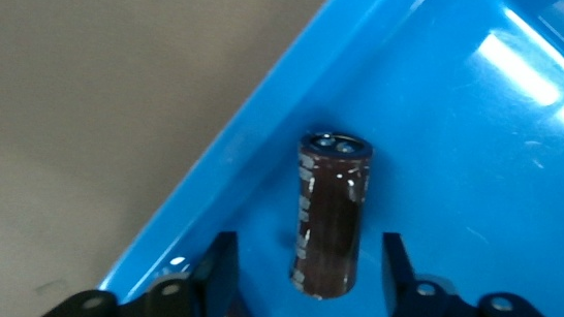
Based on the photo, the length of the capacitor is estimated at 6.4 cm.
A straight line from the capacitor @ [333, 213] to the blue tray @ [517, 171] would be 8.0 cm long.
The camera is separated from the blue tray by 16.6 cm.
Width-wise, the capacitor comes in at 2.3 cm.
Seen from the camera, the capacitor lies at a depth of 14.5 cm.
